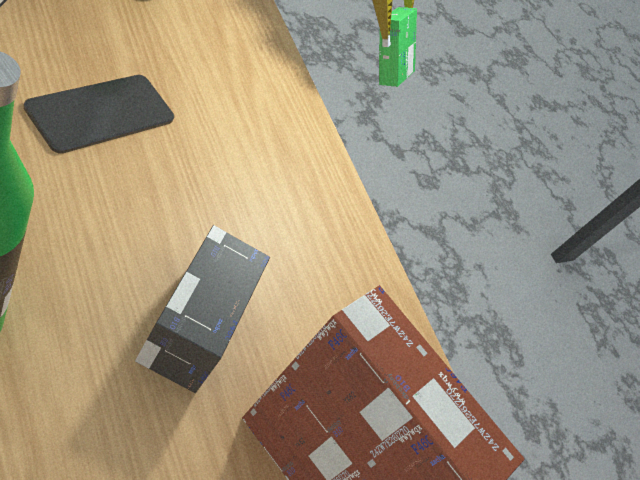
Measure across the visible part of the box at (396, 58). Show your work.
True span ≈ 10.9 cm
Endpoints: (396, 86), (398, 7)
Span in the image = √((398 - 396)² + (86 - 7)²) = 79 px
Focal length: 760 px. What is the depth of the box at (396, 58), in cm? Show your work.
Distance = focal length · true span / span in the image = 760 · 10.9 / 79 = 104.9 cm
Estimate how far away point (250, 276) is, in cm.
71.9
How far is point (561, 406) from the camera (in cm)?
187.4
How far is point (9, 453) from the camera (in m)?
0.614
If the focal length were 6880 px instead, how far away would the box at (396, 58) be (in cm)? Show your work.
Distance = focal length · true span / span in the image = 6880 · 10.9 / 79 = 949.3 cm
